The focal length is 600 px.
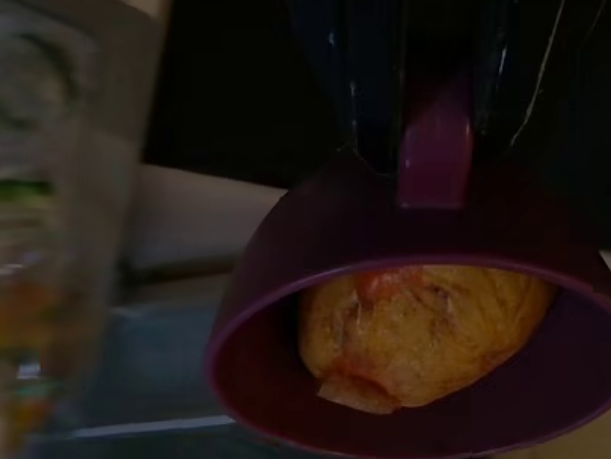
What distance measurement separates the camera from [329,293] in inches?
5.28

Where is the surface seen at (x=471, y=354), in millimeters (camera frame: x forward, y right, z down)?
(130, 37, 28)

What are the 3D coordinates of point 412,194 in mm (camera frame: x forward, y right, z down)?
(85, 15, -5)

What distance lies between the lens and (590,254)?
0.316 ft

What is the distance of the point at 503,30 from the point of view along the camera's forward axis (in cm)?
6.6

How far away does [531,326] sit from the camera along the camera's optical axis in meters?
0.126

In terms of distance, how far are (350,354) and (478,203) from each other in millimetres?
60

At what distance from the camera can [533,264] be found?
0.271 feet

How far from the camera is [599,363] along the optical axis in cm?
13.1

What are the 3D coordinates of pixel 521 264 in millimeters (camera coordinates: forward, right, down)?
(82, 31, 5)

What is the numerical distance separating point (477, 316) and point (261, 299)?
4.5 cm

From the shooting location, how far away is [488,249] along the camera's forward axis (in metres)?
0.083

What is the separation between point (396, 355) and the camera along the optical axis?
0.134 m

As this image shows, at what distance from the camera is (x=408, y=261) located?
87 mm
